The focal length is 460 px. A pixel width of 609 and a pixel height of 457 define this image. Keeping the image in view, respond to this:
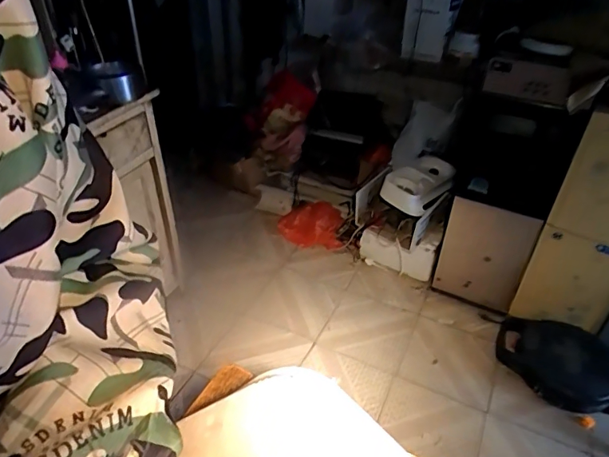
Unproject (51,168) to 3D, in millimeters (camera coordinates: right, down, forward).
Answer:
(-137, -32, 253)

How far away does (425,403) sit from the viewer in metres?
1.418

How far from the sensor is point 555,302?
1466 mm

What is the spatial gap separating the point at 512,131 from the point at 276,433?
1047mm

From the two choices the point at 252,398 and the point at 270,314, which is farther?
the point at 270,314

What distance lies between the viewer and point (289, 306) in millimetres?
1662

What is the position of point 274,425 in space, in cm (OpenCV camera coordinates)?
(-2.6, 17.4, 40.9)

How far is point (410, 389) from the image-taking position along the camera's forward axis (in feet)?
4.717

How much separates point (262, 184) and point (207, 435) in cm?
163.6

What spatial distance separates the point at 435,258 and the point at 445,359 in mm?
343

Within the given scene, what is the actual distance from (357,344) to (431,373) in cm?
25.0

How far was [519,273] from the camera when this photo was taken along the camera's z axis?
57.95 inches

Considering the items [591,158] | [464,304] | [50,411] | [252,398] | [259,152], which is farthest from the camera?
[259,152]

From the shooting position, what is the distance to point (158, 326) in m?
0.404

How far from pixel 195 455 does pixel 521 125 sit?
3.555 feet

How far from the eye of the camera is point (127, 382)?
312 millimetres

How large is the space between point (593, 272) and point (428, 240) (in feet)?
1.657

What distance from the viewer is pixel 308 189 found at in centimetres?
206.3

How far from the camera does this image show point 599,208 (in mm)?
1213

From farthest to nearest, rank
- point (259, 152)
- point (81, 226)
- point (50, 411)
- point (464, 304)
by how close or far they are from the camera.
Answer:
point (259, 152), point (464, 304), point (81, 226), point (50, 411)

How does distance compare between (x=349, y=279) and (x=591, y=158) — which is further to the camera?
(x=349, y=279)

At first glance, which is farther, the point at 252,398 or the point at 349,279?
the point at 349,279

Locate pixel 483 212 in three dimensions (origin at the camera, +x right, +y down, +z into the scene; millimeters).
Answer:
(555, -51, 1419)
